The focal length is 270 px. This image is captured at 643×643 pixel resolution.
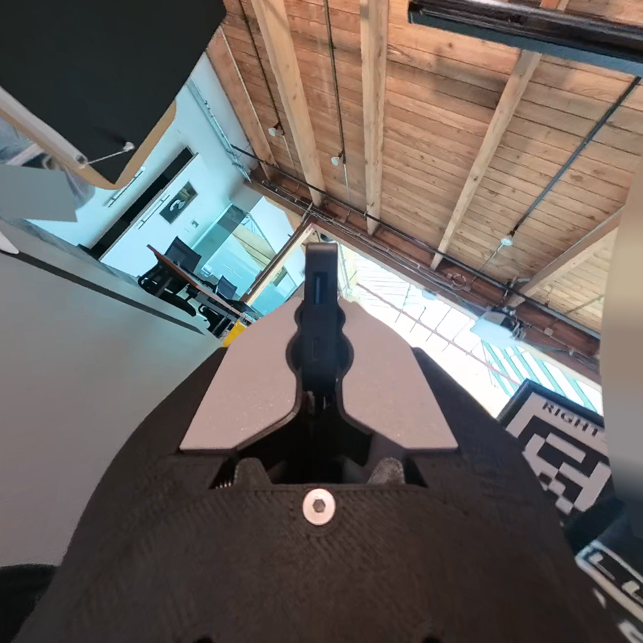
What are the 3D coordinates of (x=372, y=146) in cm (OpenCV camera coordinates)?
(60.0, -204.5, 314.6)

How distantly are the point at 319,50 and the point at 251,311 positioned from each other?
290.0 cm

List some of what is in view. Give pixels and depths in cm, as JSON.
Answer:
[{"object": "black HDMI switch", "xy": [319, 306], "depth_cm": 10.8}, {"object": "wooden beam ceiling", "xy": [435, 122], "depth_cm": 271.1}]

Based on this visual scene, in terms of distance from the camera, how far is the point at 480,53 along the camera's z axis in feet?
6.76

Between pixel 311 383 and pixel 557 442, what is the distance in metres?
0.66

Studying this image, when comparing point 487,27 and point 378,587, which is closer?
point 378,587

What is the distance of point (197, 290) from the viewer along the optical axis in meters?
2.51

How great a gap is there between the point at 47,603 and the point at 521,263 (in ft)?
14.57

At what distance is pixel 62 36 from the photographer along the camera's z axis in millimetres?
346

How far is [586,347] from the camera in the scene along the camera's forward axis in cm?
375.0

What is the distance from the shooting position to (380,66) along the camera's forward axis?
8.229 feet

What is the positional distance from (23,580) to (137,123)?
590 millimetres

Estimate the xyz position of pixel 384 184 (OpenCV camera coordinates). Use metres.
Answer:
(0.916, -2.006, 3.937)

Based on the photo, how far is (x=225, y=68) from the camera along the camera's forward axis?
3.78m

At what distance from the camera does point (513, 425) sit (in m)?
0.57

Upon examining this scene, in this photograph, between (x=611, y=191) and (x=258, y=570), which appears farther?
(x=611, y=191)

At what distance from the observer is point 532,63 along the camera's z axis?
1.74 m
